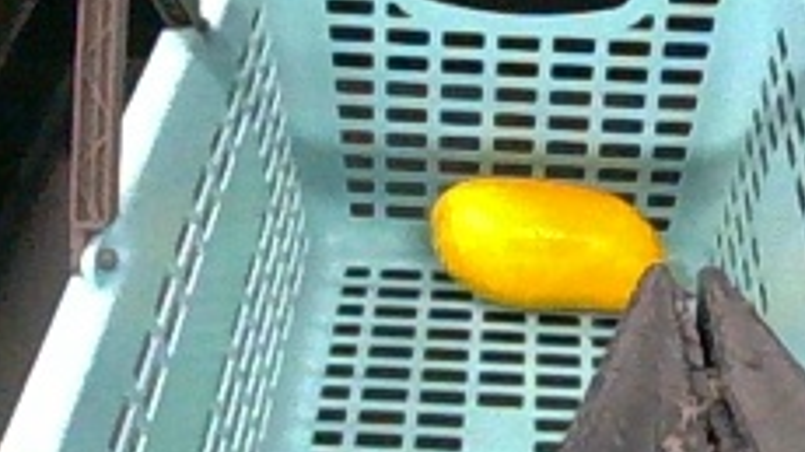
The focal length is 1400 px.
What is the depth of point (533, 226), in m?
0.706
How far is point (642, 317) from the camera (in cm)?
9.1
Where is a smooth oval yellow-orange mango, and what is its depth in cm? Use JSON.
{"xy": [544, 243], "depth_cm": 70.1}
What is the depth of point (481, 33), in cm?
71.0
